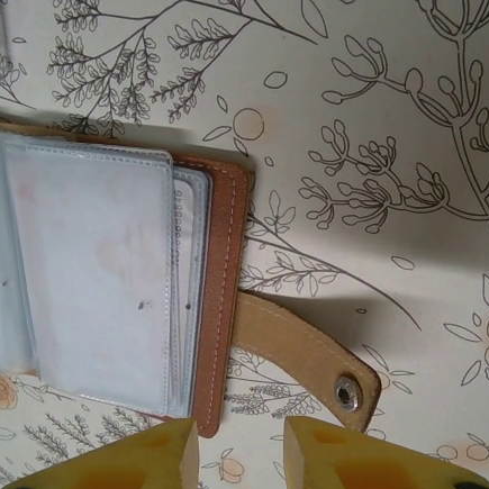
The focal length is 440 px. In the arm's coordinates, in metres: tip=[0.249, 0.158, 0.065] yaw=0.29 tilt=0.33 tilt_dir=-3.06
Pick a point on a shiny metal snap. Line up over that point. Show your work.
Shiny metal snap: at (349, 392)
Where the gripper would land: (288, 327)
Gap right in the picture ≈ 0.021 m
Gap up in the picture ≈ -0.008 m
Picture right, in the arm's axes = (cos(yaw), sin(yaw)) = (cos(0.29), sin(0.29)) = (0.958, 0.286)
Picture up, in the arm's axes = (-sin(yaw), cos(yaw)) = (-0.286, 0.958)
Move = gap right × picture right + gap up × picture up = 0.021 × (0.958, 0.286) + (-0.008) × (-0.286, 0.958) = (0.022, -0.002) m
New position = tip + move = (0.249, 0.158) + (0.022, -0.002) = (0.271, 0.156) m
Length of the move = √(0.022² + (-0.002)²) = 0.022 m
Lined up to begin with (within 0.02 m)? 0.022 ≥ 0.02, so no
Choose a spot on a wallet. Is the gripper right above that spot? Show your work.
Wallet: at (71, 259)
Where the gripper would land: (288, 327)
Gap right in the picture ≈ -0.073 m
Gap up in the picture ≈ 0.018 m
Picture right, in the arm's axes = (cos(yaw), sin(yaw)) = (cos(0.29), sin(0.29)) = (0.958, 0.286)
Picture up, in the arm's axes = (-sin(yaw), cos(yaw)) = (-0.286, 0.958)
Move = gap right × picture right + gap up × picture up = -0.073 × (0.958, 0.286) + 0.018 × (-0.286, 0.958) = (-0.075, -0.004) m
New position = tip + move = (0.249, 0.158) + (-0.075, -0.004) = (0.174, 0.154) m
Length of the move = √((-0.075)² + (-0.004)²) = 0.075 m
Lined up (within 0.02 m)? 0.075 ≥ 0.02, so no
